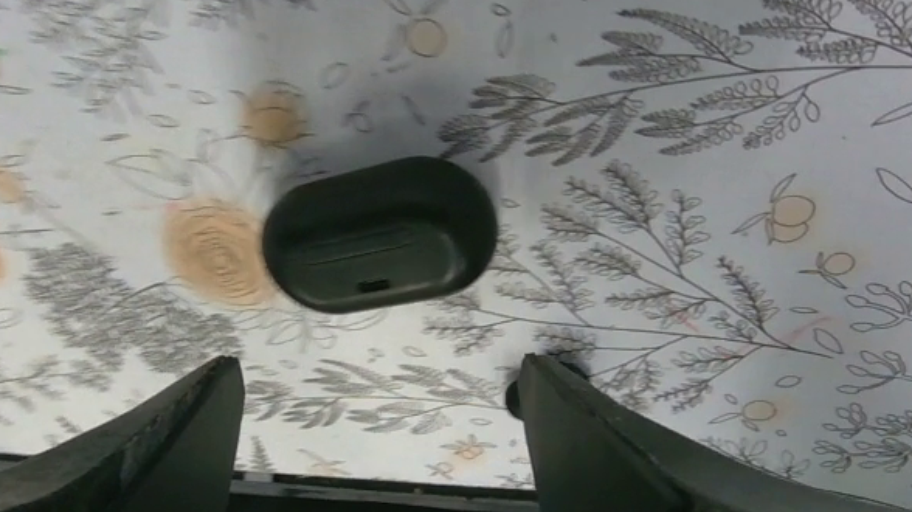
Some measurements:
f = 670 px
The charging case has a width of 1.4 in.
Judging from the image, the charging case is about 2.5 in long.
